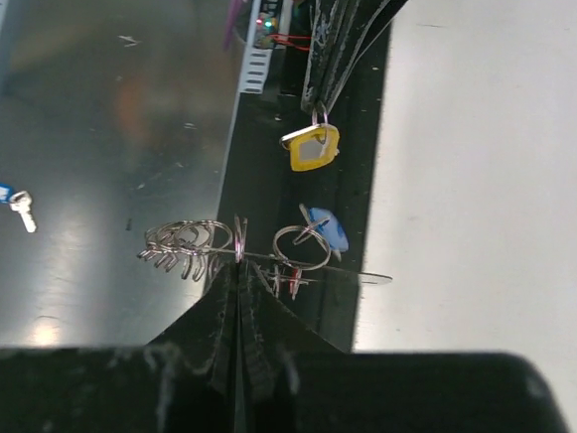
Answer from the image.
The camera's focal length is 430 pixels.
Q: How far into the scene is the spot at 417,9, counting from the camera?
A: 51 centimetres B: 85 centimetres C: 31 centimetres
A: A
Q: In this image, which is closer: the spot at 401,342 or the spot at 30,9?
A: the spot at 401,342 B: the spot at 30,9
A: A
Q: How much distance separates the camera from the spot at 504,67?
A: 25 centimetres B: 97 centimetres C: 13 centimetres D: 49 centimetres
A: D
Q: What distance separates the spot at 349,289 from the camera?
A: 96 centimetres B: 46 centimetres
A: B
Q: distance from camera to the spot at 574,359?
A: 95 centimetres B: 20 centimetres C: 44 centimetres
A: C
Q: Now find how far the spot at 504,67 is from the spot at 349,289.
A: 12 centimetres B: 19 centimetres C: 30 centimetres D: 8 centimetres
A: C
